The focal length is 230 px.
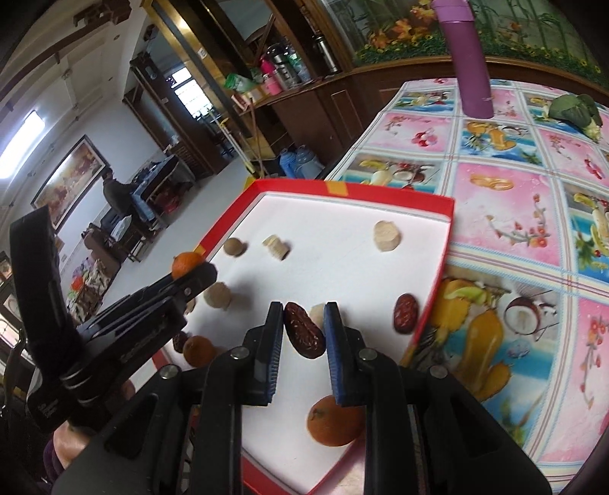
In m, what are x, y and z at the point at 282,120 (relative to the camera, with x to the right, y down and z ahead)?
(-0.135, -0.951, 1.521)

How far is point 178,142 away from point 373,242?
4.116 m

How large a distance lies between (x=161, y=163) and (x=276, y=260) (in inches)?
148.60

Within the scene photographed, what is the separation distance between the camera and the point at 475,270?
0.149 meters

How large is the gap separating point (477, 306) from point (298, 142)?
68.52 inches

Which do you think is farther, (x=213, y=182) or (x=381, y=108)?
(x=213, y=182)

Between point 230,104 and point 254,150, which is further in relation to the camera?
point 254,150

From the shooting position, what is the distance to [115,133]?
3.100m

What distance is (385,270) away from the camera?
0.184 m

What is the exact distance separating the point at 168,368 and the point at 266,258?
189 mm

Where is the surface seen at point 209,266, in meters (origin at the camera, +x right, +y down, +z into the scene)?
(-0.073, 0.012, 0.177)

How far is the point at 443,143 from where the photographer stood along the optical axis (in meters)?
0.260

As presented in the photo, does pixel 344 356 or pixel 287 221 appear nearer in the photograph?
pixel 344 356

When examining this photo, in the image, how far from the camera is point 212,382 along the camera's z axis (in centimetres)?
6.2

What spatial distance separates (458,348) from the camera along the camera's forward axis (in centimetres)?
12.3

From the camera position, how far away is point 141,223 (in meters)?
2.924

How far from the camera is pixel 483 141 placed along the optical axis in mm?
225

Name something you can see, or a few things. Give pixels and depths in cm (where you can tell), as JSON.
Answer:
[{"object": "flowered cloth", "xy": [506, 198]}, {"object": "dark red date", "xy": [304, 329], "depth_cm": 11.7}, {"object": "tray", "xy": [380, 192], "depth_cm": 21.2}, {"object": "orange", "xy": [335, 420], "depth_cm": 10.4}]
